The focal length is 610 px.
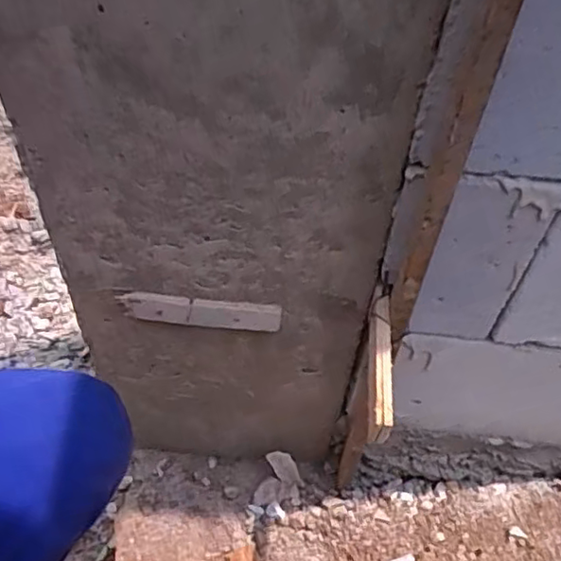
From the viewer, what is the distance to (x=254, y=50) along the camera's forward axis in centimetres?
41.2

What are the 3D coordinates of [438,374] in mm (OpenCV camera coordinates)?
(176, 106, 678)

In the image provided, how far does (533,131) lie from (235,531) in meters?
0.643

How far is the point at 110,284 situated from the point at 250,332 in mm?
152

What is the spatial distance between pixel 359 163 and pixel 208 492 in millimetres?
583

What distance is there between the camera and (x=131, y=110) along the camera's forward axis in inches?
18.07

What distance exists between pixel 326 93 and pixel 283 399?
1.427 ft

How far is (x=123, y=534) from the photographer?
829 millimetres

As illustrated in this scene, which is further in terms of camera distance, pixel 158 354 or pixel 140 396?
pixel 140 396

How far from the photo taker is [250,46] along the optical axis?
41.1 cm

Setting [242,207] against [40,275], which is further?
[40,275]

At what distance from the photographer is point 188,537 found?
0.829m

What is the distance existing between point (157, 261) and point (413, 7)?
0.313 meters

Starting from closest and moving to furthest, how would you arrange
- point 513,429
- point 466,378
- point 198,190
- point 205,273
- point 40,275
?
point 198,190 < point 205,273 < point 466,378 < point 513,429 < point 40,275

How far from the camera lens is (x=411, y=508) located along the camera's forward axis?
816 mm

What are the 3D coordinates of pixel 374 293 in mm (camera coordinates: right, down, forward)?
(90, 14, 595)

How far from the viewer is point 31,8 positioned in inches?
15.91

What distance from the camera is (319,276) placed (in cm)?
57.9

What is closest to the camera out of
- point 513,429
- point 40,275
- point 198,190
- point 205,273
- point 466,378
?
point 198,190

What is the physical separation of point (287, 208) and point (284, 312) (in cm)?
14.0

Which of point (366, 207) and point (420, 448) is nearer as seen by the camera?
point (366, 207)

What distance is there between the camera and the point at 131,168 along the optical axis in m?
0.497

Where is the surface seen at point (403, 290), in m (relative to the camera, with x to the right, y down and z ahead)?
(0.105, 0.010, 0.526)
